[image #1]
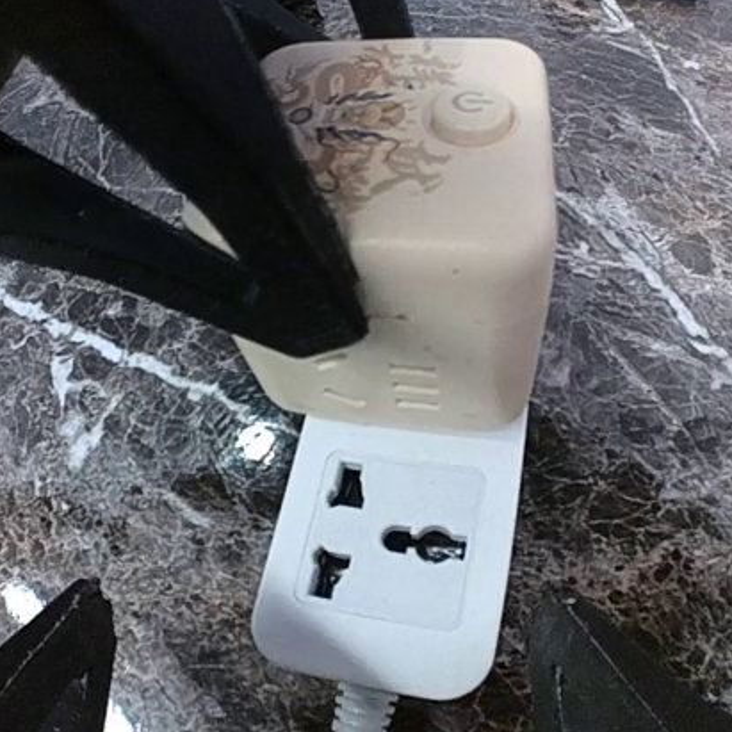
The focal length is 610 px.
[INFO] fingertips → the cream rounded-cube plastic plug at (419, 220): 6.7 centimeters
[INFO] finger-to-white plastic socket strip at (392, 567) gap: 2.2 centimeters
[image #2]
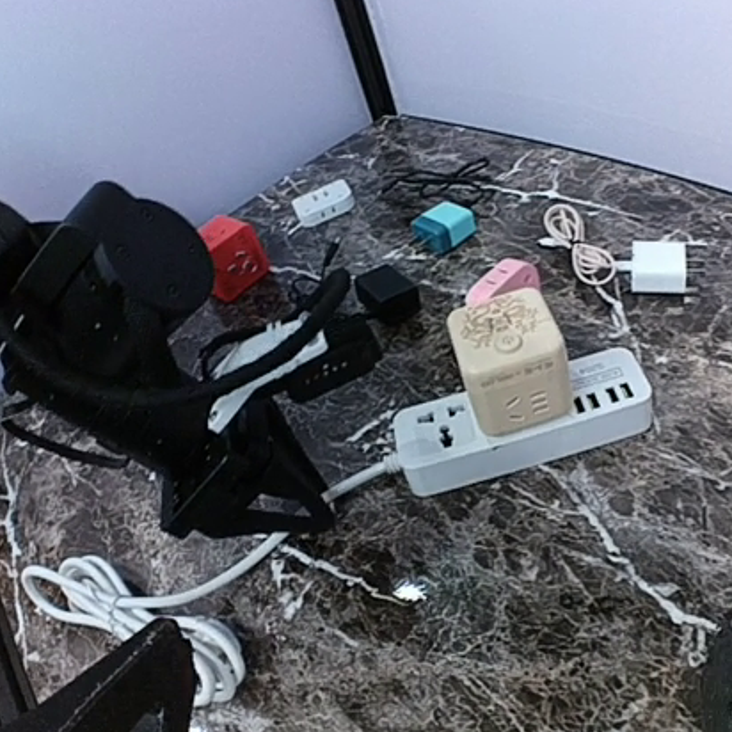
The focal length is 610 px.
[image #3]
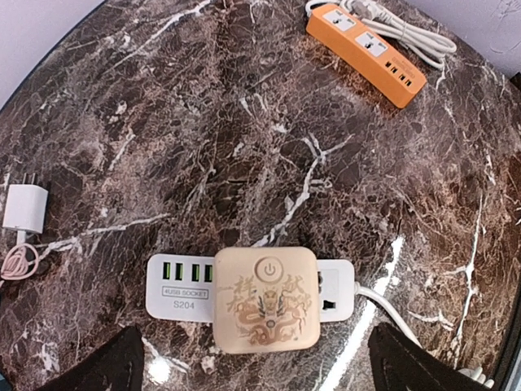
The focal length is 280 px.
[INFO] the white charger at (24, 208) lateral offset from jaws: 21.2 centimeters to the left
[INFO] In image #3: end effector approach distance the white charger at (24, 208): 11.0 centimeters
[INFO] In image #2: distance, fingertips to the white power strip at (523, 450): 26.8 centimeters
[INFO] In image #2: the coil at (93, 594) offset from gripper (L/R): 23.5 centimeters to the left
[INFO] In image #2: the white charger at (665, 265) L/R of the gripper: Right
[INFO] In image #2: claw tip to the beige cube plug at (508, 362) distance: 23.7 centimeters
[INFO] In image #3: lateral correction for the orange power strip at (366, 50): Right
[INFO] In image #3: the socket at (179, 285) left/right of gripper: Left
